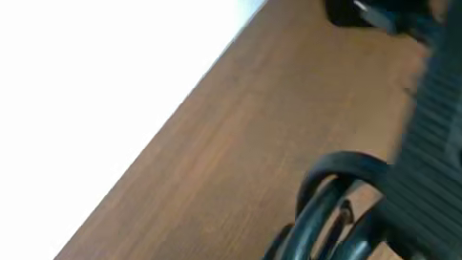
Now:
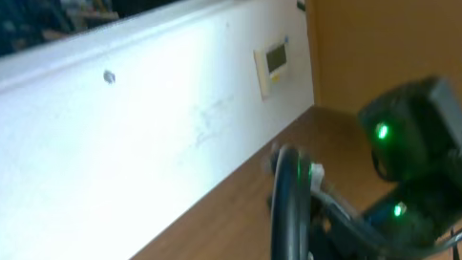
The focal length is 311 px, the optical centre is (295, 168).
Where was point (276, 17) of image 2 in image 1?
out of view
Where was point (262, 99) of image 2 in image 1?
out of view
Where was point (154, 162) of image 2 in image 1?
[107, 38]
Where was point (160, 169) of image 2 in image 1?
[121, 48]
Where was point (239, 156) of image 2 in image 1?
[231, 21]
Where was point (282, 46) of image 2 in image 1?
out of view
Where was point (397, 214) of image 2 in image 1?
moved
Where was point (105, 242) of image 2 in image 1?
[77, 159]
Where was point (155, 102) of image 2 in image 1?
out of view
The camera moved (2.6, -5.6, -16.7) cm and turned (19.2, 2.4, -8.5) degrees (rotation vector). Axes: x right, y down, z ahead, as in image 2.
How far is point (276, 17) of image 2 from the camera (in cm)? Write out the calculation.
Match in image 1: out of view, so can't triangulate
Depth ≈ 78.3 cm
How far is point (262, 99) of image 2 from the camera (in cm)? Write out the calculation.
Match in image 1: out of view, so can't triangulate
Depth ≈ 82.8 cm
